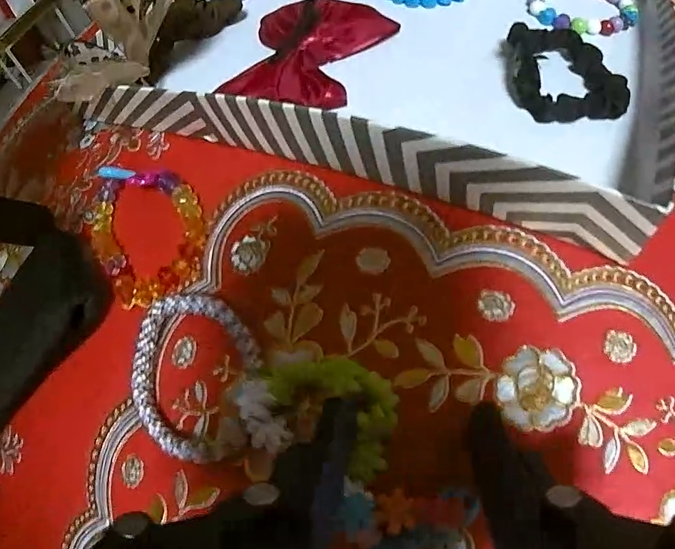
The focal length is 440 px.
how far between the black scrunchie at pixel 569,83 and the striped tray at pixel 426,162
Report lengths in millimetres. No need to be exact.
101 mm.
how far between the point at 327,225 and the point at 331,327
Report lengths in millimetres. No need to be exact.
40 mm.
how far between the red bow at pixel 312,55 and the point at 453,159
Report lengths in millimetres. No need to be exact.
109 mm.
how far between the point at 305,454 and the point at 282,189
Report lengths in millimetres. No need to be exact.
113 mm.
how far between the point at 490,136 and the point at 161,493
Report lengths in millimetres. No need to be exact.
186 mm.
